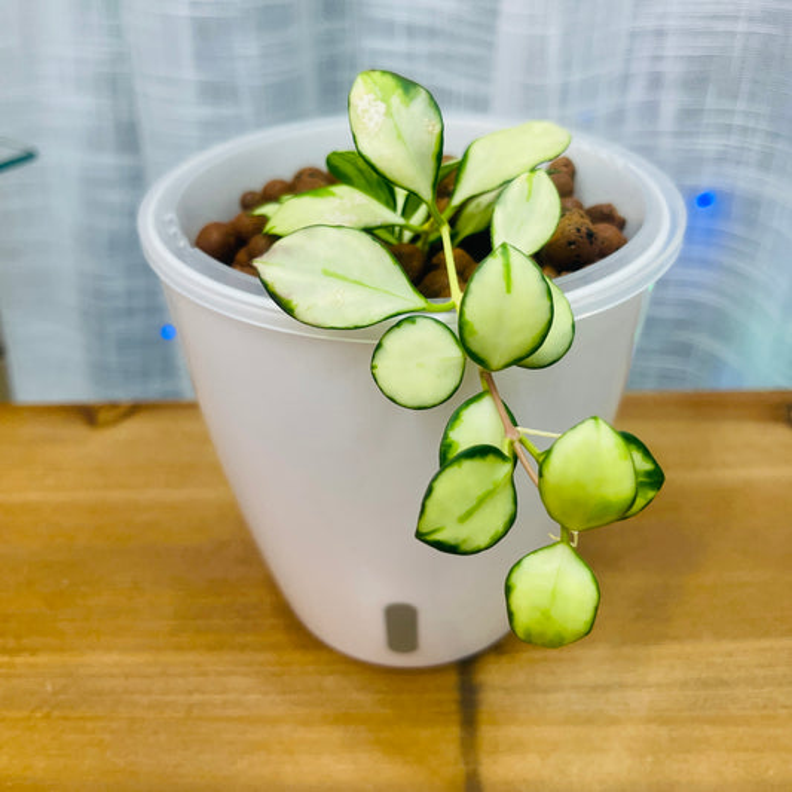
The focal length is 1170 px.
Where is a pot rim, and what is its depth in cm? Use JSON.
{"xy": [268, 315], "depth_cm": 24.7}
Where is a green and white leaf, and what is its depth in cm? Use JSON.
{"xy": [338, 278], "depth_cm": 23.8}
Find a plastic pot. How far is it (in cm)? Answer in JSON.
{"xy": [352, 434], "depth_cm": 25.9}
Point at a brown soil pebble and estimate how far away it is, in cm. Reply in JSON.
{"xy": [571, 242], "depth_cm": 27.2}
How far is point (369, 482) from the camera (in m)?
0.267
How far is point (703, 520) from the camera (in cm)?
36.2
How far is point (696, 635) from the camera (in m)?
0.320
